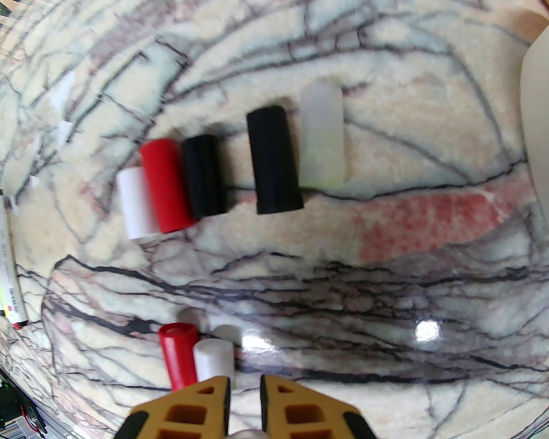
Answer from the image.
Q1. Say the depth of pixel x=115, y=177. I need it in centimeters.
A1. Around 14.0 centimeters.

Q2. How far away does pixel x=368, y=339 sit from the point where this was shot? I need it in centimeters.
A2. Around 9.8 centimeters.

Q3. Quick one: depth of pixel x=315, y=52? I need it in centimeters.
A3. Around 9.7 centimeters.

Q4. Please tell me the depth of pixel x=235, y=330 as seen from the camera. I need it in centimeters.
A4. Around 11.9 centimeters.

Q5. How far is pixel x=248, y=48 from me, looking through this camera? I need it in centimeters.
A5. Around 10.8 centimeters.

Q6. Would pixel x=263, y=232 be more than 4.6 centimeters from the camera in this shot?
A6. Yes.

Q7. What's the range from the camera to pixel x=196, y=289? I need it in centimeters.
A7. Around 12.5 centimeters.

